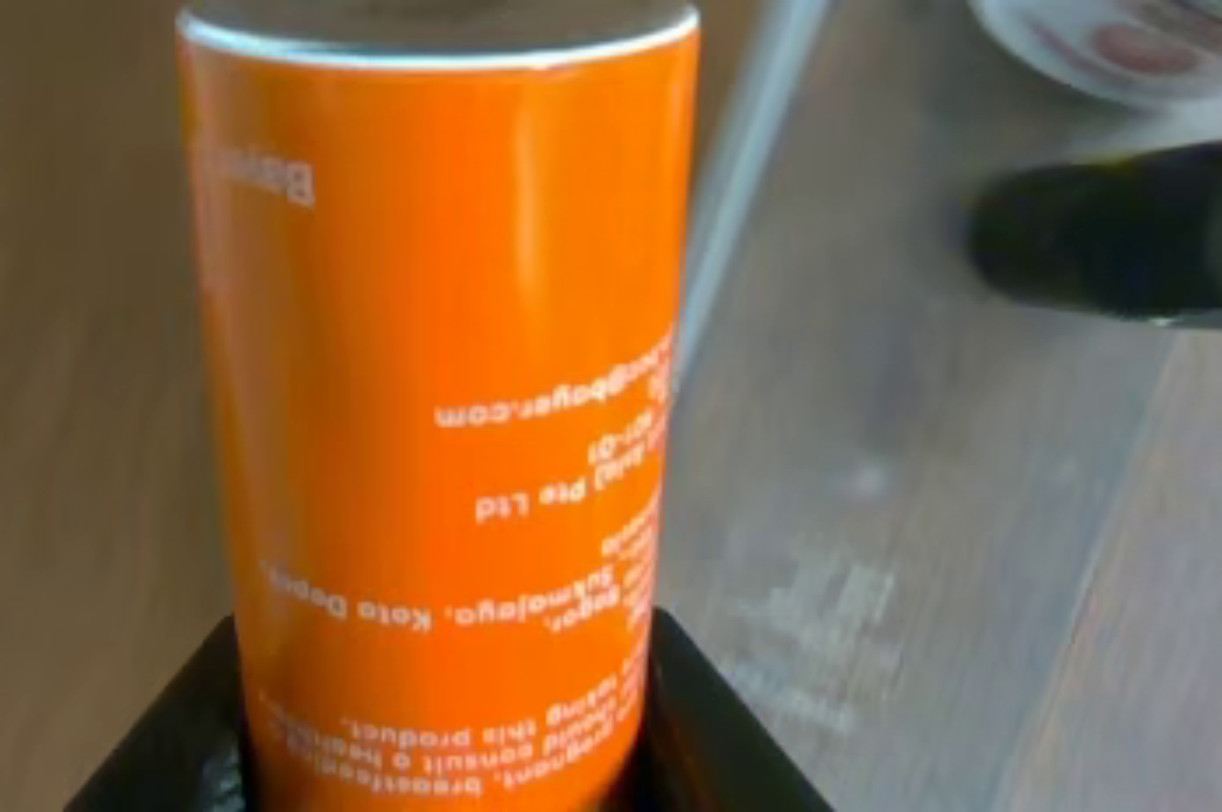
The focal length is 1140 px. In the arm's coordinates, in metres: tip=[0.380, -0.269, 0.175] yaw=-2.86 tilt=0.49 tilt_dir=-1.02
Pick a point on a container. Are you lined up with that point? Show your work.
Container: at (435, 110)
Spot straight below the gripper: (450, 670)
Gap right in the image ~ 0.006 m
Gap up in the image ~ 0.041 m
Image right, in the arm's axes = (cos(yaw), sin(yaw)) = (cos(-2.86), sin(-2.86)) = (-0.961, -0.278)
Image up, in the arm's axes = (-sin(yaw), cos(yaw)) = (0.278, -0.961)
Move = gap right * image right + gap up * image up = 0.006 * (-0.961, -0.278) + 0.041 * (0.278, -0.961) = (0.006, -0.041) m
Target = tip + move = (0.380, -0.269) + (0.006, -0.041) = (0.386, -0.310) m
Distance to move = sqrt(0.006**2 + (-0.041)**2) = 0.041 m
Lined up (within 0.02 m)? 0.041 >= 0.02, so no
